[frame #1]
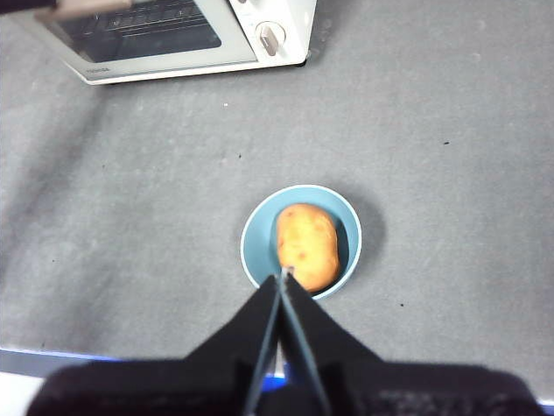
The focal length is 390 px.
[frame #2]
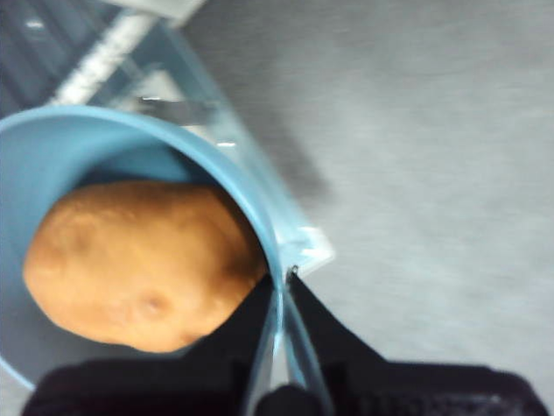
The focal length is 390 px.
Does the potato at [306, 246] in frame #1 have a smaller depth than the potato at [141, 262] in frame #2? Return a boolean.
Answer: False
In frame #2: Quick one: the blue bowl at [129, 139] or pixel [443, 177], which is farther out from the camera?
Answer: Pixel [443, 177]
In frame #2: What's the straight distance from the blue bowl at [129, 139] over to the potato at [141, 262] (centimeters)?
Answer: About 4.5 centimetres
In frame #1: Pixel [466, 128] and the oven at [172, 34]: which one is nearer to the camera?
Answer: Pixel [466, 128]
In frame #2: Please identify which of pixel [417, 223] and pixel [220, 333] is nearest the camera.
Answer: Pixel [220, 333]
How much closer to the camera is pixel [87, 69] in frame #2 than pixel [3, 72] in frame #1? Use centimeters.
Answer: 54.4 centimetres
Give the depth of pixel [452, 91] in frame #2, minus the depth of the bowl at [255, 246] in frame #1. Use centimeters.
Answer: -19.3 centimetres
